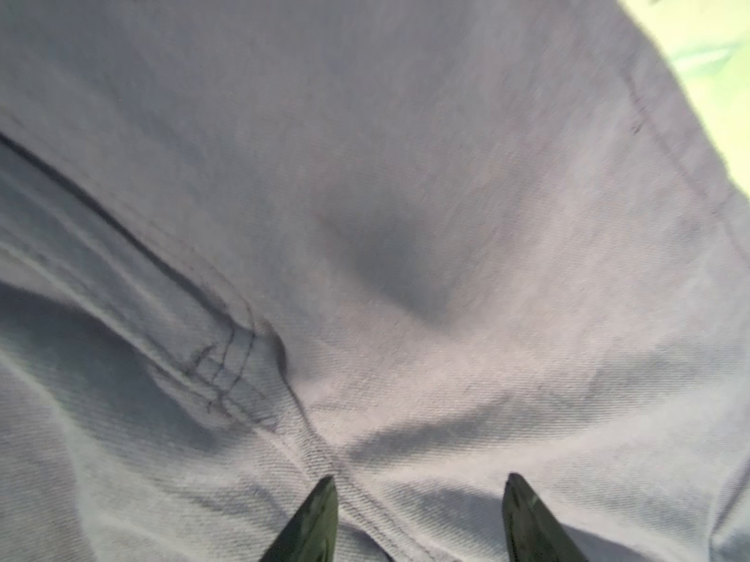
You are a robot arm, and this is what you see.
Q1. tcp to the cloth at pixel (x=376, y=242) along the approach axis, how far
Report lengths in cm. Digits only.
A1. 6.4

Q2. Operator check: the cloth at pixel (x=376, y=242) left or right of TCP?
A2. left

